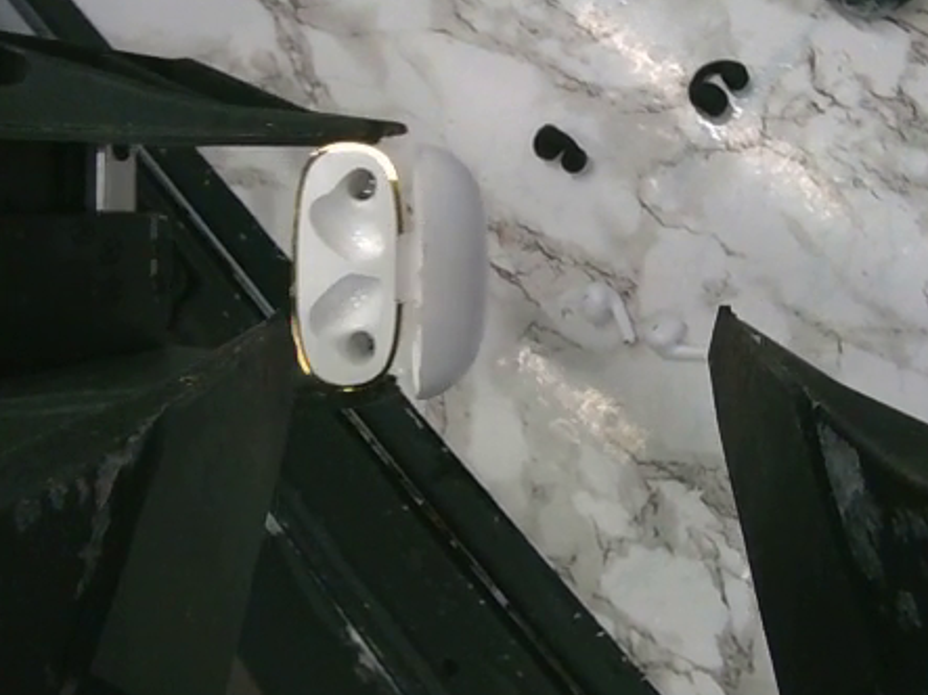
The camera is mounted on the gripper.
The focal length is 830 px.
- the white earbud at pixel (665, 329) left or right of hand: right
- sideways offset of the white charging case at pixel (390, 218) from fingertips: left by 2.4cm
- fingertip plane to the white charging case at pixel (390, 218): 3.4cm
